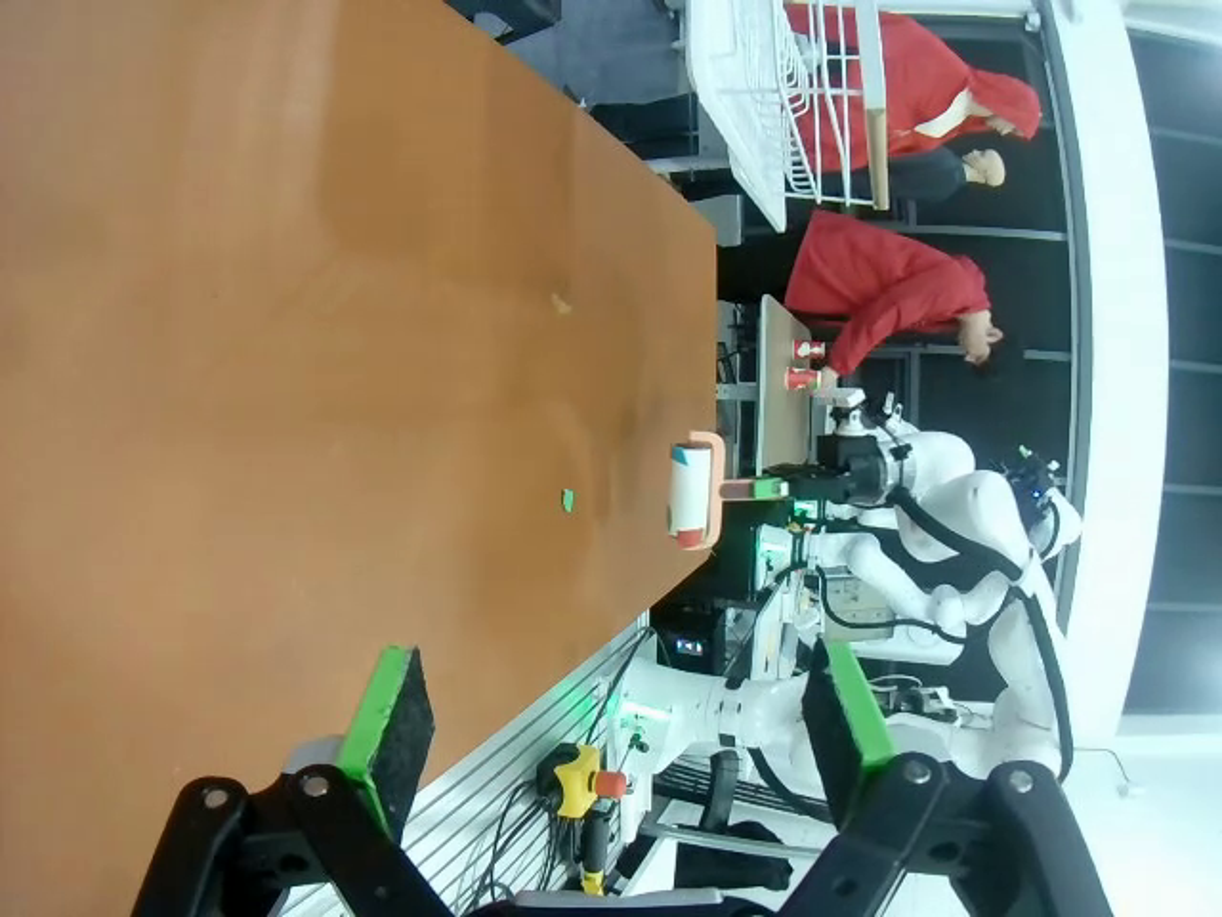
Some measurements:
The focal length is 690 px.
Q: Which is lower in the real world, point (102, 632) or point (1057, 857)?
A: point (102, 632)
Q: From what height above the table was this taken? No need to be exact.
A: 30 cm
